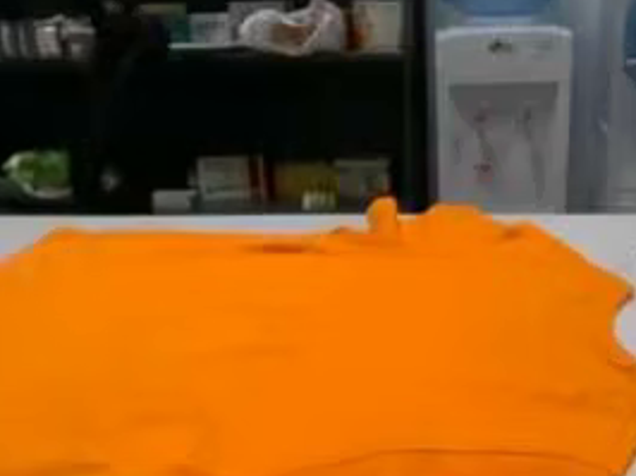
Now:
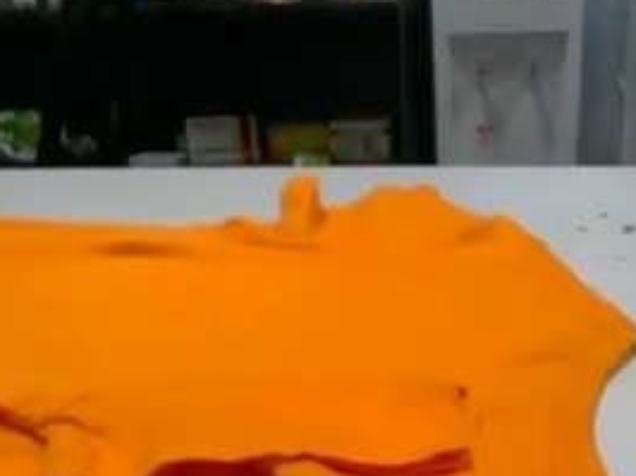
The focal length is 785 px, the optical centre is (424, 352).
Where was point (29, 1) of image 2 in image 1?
[54, 50]
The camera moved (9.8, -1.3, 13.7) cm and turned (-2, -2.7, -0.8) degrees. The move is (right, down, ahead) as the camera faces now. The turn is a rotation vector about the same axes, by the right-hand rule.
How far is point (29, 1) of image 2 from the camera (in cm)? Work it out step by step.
In image 1: (54, 50)
Lens distortion: small
Without the rotation = (54, 50) rotated by (2, 2.7, 0.8) degrees = (98, 20)
Parallax in x = 98 - 29 = 69 px
Pixels from centre = 98 - 424 = -326 px
Depth = (focal length * move right - pixels from centre * move ahead) / parallax = (785 * 9.8 - (-326) * 13.7) / 69 = (7693 - (-4466.2)) / 69 = 12159.2 / 69 = 176.2 cm
